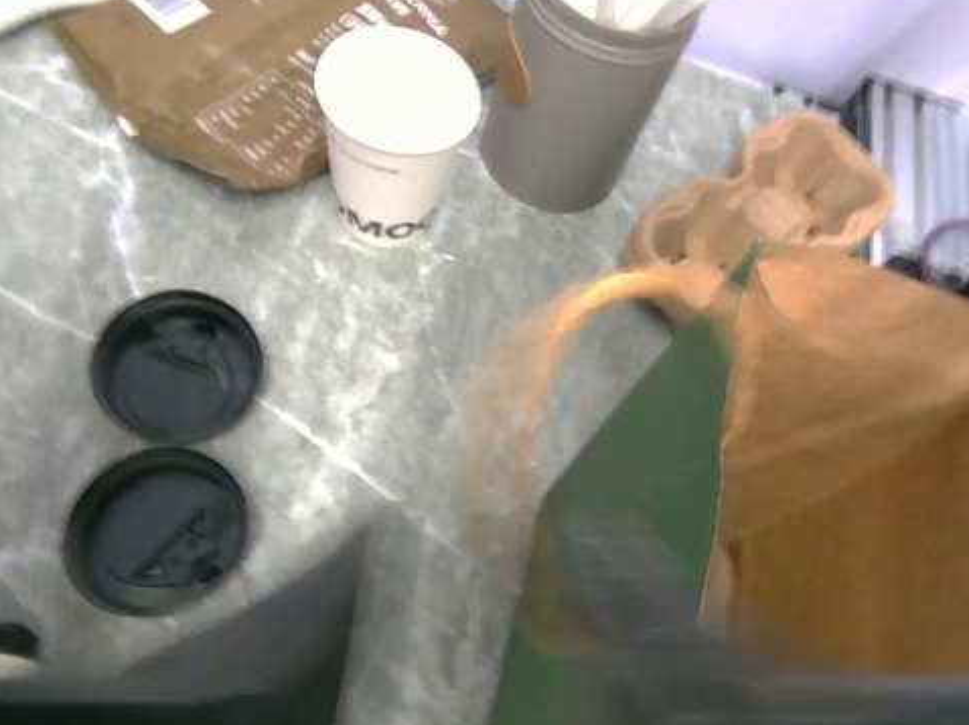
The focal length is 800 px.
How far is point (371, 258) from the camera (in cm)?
51.8
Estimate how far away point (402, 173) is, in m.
0.440
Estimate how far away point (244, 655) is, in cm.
8.0
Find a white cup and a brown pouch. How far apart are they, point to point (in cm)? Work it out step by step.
White cup: pixel (396, 88), depth ~ 43.4 cm
Brown pouch: pixel (201, 57), depth ~ 51.0 cm
Gap across the image ~ 14.8 cm
Depth gap = 51.0 - 43.4 = 7.6 cm
Straight-line distance = sqrt(gap across the image**2 + depth gap**2) = sqrt(14.8**2 + 7.6**2) = 16.6 cm
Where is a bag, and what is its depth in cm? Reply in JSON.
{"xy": [876, 387], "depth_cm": 26.4}
